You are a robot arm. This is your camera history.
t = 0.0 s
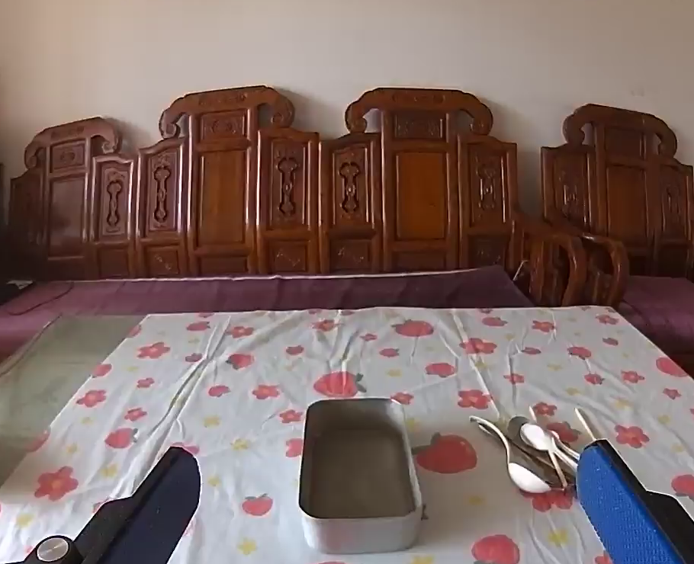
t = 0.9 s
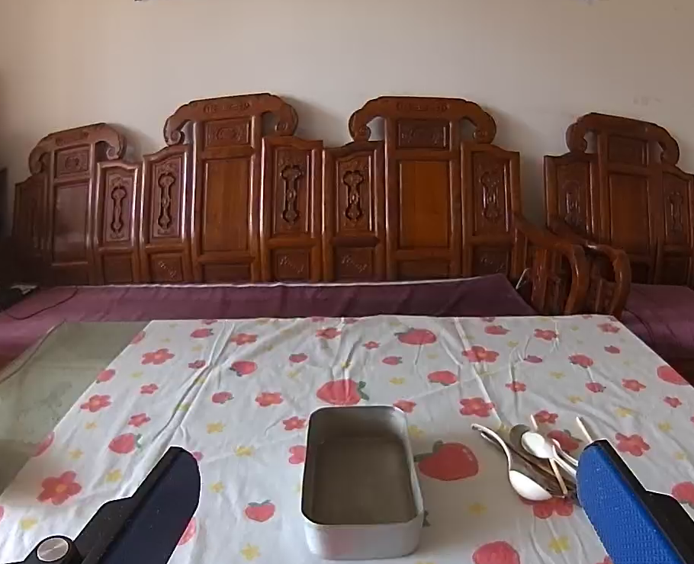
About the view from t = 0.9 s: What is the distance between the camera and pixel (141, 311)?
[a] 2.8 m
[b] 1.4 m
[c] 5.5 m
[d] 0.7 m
[b] 1.4 m
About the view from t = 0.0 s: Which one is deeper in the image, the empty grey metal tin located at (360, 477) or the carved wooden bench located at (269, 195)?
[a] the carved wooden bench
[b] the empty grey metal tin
[a] the carved wooden bench
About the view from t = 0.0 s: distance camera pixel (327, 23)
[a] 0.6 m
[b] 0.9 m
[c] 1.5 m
[c] 1.5 m
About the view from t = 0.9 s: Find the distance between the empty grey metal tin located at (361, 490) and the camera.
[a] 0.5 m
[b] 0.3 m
[a] 0.5 m
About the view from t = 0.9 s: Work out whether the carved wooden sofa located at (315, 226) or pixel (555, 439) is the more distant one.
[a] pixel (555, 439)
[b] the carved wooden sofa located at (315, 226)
[b] the carved wooden sofa located at (315, 226)
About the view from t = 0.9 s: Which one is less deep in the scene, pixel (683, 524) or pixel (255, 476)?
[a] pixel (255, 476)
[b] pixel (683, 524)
[b] pixel (683, 524)
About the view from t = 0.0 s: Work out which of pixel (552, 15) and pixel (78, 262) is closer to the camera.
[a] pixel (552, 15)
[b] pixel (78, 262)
[a] pixel (552, 15)
